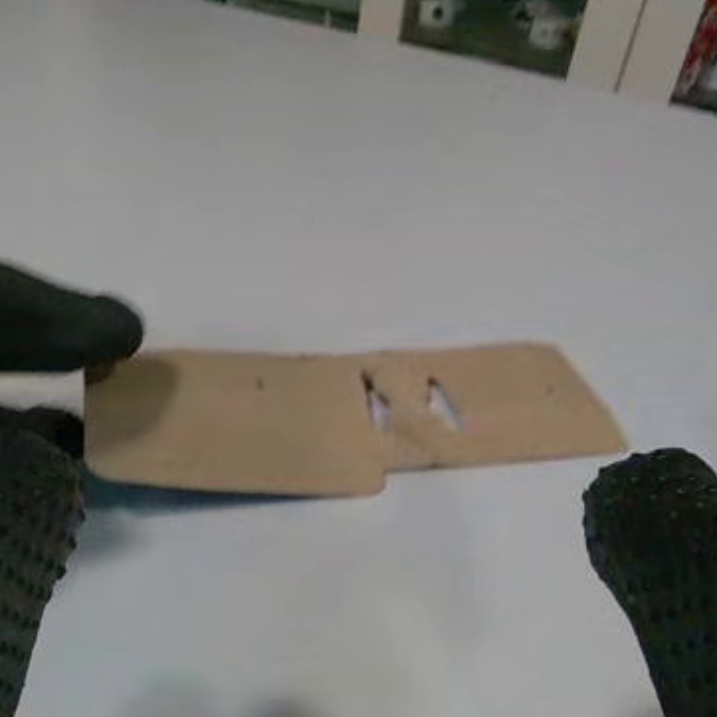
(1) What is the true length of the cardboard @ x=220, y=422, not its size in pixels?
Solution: 154mm
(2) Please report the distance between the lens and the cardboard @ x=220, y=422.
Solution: 223mm
